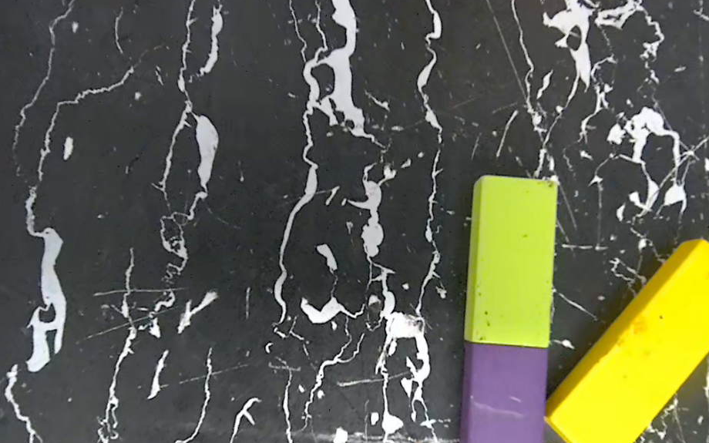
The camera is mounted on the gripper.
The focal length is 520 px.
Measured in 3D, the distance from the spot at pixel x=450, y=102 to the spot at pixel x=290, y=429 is 6 inches.
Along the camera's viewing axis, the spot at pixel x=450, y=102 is 9 inches out.
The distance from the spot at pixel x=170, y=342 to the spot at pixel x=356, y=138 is 4 inches.
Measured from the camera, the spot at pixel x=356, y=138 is 9 inches away.
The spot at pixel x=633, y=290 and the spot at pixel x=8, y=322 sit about 10 inches from each other.
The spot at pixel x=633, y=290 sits 8 inches from the camera.
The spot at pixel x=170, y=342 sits 8 inches from the camera.
